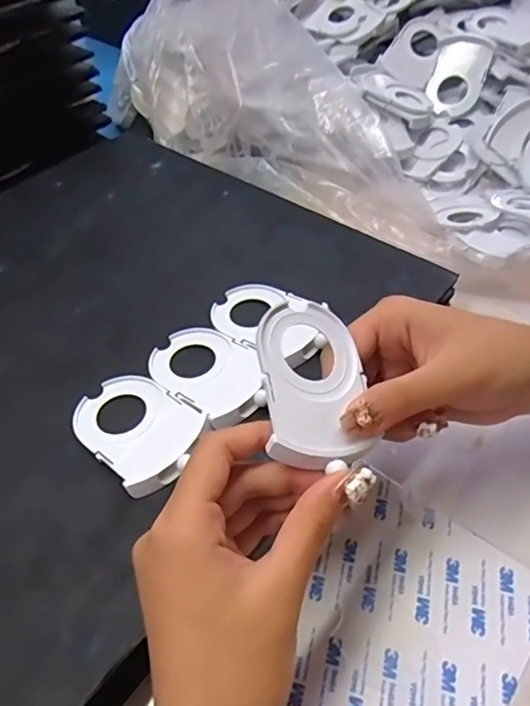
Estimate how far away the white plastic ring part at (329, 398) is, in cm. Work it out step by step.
Opposite edges: (299, 297), (316, 470)
Actual size: about 8.1 cm
Size in pixels = sqrt((316 - 299)^2 + (470 - 297)^2) = 174 px
Focal length: about 530 px
Depth = focal length * actual size / size in pixels = 530 * 8.1 / 174 = 24.7 cm
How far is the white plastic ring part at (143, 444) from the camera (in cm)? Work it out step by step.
Opposite edges: (101, 384), (181, 469)
Actual size: about 6.6 cm
Size in pixels = sqrt((181 - 101)^2 + (469 - 384)^2) = 117 px
Depth = focal length * actual size / size in pixels = 530 * 6.6 / 117 = 29.9 cm
